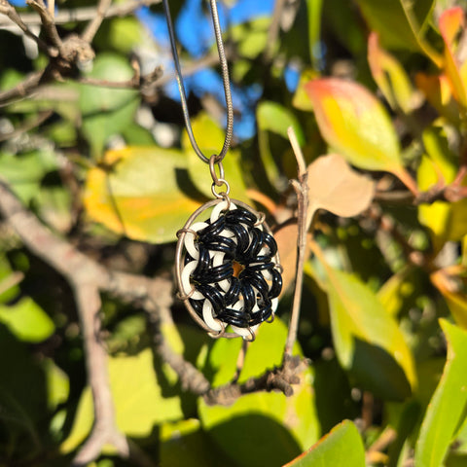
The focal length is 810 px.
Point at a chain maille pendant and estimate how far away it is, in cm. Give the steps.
Position in the image: (228, 267)
Opposite edges: (212, 160), (237, 335)
Span in the image = √((237 - 212)² + (335 - 160)²) = 177 px
True span ≈ 4.7 cm
Depth = focal length × true span / span in the image = 810 × 4.7 / 177 = 21.5 cm
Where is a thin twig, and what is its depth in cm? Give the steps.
Position in the image: (302, 237)
Opposite edges: (288, 356), (292, 128)
Span in the image = √((292 - 288)² + (356 - 128)²) = 228 px
True span ≈ 5.7 cm
Depth = focal length × true span / span in the image = 810 × 5.7 / 228 = 20.2 cm
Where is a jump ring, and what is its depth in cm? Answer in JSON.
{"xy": [213, 170], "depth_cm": 22.3}
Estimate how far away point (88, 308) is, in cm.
26.4
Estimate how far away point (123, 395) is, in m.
0.266
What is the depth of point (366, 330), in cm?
24.6
